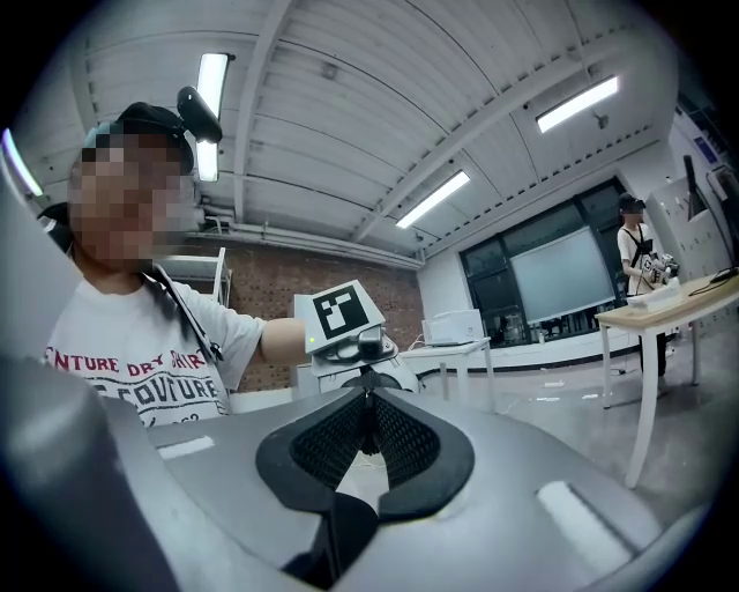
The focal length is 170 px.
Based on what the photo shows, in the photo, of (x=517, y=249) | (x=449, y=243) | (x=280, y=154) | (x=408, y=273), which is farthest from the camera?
(x=408, y=273)

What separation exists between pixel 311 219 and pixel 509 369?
4257 mm

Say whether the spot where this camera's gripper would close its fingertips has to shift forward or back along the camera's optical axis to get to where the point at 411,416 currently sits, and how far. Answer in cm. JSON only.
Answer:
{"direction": "back", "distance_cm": 3.6}

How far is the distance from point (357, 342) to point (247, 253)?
2837 mm

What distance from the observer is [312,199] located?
2.242m

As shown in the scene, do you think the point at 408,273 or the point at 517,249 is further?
the point at 408,273

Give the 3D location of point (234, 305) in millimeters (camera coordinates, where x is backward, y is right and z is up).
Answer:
(-2002, -1811, -78)

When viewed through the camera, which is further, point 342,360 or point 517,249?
point 517,249

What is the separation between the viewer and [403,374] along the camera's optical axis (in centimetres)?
18.5

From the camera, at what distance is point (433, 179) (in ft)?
7.007

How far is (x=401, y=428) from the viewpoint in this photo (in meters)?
0.076

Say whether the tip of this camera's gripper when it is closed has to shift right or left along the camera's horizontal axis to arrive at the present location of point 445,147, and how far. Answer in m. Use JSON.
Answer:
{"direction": "right", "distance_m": 0.873}

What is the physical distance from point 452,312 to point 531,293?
264.8 centimetres

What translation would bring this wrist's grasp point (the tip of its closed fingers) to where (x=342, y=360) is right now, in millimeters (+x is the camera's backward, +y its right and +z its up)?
(-85, -24, -16)

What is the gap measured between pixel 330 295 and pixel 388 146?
90.63 inches

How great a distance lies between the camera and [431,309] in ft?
13.261

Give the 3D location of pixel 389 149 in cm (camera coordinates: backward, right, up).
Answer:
(-168.0, 23.3, 177.4)

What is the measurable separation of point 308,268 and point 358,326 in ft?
9.244

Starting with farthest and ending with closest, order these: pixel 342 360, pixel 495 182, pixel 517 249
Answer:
pixel 517 249
pixel 495 182
pixel 342 360

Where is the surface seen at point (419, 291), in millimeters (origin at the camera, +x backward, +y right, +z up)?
(-4255, 1242, 200)

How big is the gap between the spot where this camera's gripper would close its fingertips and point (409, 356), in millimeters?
1259

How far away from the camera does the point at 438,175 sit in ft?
6.727

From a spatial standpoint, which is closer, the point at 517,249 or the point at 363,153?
the point at 363,153

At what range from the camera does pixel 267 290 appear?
2.306 m

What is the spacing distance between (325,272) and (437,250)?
8.398 ft

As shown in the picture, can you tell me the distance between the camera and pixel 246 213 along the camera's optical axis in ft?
7.138

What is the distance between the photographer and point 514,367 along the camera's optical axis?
2411 millimetres
